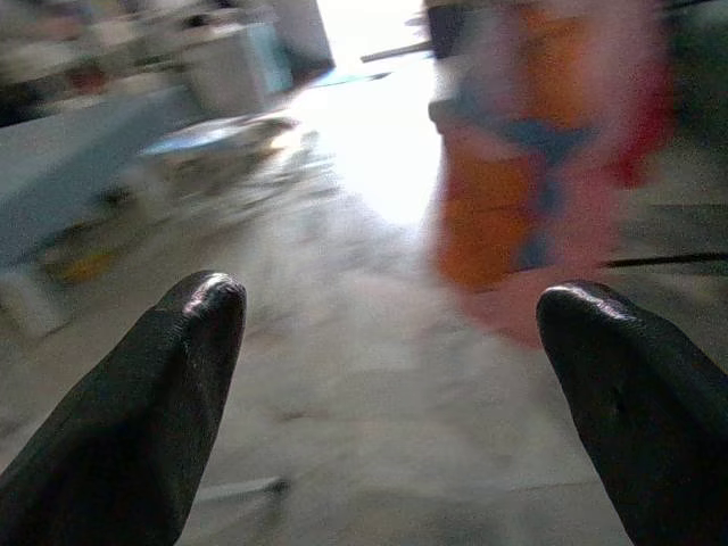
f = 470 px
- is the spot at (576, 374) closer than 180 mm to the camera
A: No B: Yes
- B
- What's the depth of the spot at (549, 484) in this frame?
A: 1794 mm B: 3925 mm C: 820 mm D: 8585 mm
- C
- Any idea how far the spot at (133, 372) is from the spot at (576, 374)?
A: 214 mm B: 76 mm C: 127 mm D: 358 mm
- B
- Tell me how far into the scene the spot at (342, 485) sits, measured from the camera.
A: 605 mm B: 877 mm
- B
